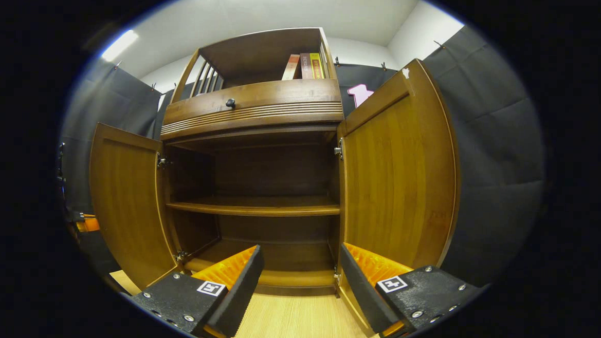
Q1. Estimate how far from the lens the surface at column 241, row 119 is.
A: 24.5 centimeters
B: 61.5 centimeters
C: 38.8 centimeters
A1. C

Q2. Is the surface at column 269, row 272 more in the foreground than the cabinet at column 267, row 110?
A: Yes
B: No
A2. B

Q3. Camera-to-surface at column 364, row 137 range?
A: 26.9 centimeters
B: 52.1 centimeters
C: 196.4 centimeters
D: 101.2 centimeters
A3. A

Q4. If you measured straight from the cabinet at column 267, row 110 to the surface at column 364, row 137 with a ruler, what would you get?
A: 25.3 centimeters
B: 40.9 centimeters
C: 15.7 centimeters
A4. A

